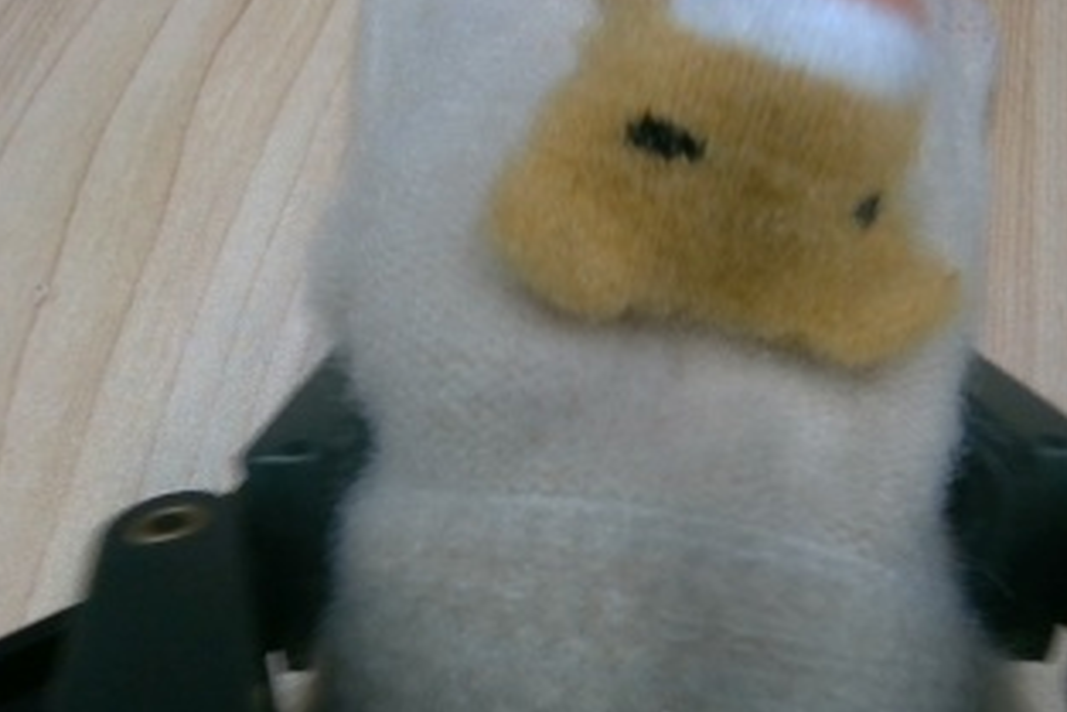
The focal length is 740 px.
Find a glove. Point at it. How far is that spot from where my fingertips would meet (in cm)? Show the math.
Where the fingertips would meet: at (626, 360), depth: about 10.8 cm
Glove: at (639, 495), depth: about 7.3 cm
Ahead = object depth - fingertip depth = 7.3 - 10.8 = -3.5 cm
Right of the fingertips: about 0.0 cm
Down from the fingertips: about 1.5 cm
Total distance = sqrt(ahead^2 + right^2 + down^2) = sqrt((-3.5)^2 + 0.0^2 + 1.5^2) = 3.8 cm
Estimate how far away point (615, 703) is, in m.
0.07
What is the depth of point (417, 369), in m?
0.08
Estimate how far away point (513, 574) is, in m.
0.07
